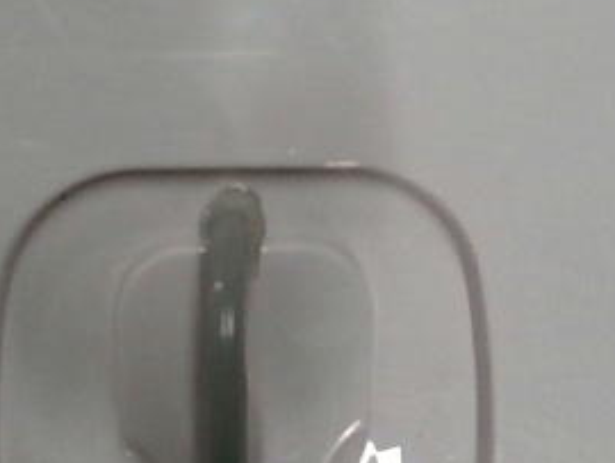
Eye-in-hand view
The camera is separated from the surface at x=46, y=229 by 21.2 centimeters.
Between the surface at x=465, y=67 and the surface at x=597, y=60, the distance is 3.3 centimeters.
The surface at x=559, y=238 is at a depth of 22.2 centimeters.
